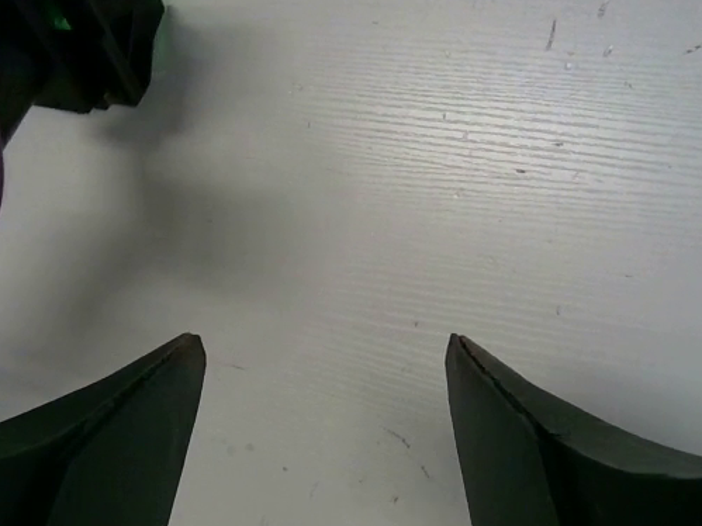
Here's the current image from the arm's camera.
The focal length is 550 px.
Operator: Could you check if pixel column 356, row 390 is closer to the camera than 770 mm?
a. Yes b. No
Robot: a.
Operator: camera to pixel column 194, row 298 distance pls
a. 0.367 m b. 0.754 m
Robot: a.
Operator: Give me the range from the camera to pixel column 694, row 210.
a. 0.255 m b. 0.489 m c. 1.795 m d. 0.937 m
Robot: a.
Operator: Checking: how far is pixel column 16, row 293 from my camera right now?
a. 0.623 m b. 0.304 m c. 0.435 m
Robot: c.
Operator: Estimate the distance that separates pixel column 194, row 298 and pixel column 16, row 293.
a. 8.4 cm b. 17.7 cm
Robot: b.
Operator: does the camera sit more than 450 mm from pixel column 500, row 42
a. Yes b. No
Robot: b.
